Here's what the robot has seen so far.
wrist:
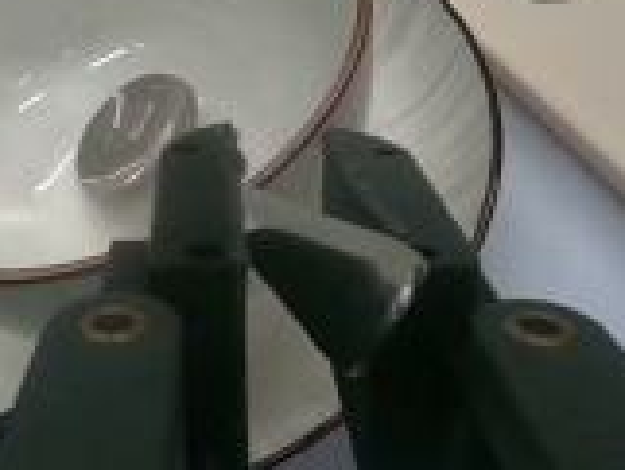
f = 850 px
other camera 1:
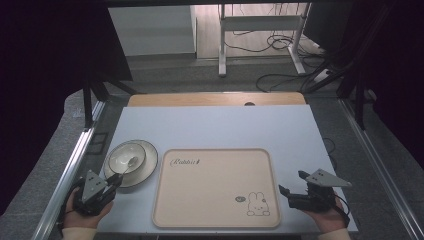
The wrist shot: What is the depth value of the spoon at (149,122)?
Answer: about 20.3 cm
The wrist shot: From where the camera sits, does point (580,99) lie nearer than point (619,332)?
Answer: no
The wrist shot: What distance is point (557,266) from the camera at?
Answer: about 20.9 cm
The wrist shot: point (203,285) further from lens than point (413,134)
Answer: no
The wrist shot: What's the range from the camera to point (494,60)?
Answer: about 24.0 cm
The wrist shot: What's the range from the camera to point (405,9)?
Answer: about 22.5 cm
